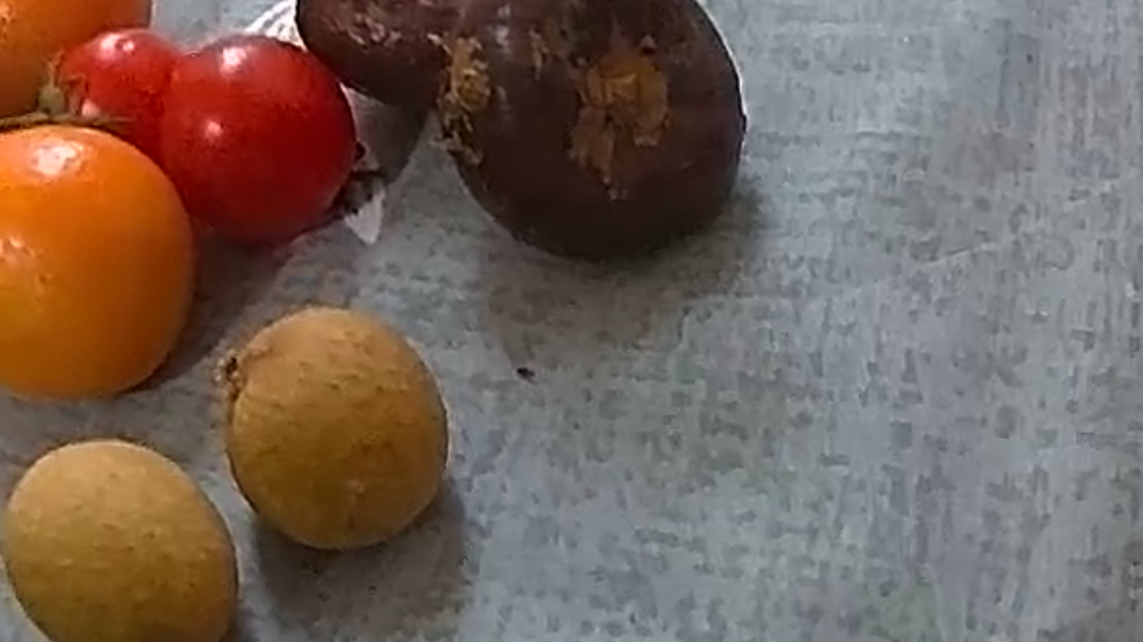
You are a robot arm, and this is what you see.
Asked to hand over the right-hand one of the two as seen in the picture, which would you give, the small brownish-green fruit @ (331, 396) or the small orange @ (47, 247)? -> the small brownish-green fruit
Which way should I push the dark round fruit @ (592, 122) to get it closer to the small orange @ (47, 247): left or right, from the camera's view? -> left
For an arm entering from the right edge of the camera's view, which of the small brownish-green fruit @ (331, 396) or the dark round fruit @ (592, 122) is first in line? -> the dark round fruit
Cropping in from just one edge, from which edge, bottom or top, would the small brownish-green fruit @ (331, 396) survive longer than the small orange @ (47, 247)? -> top
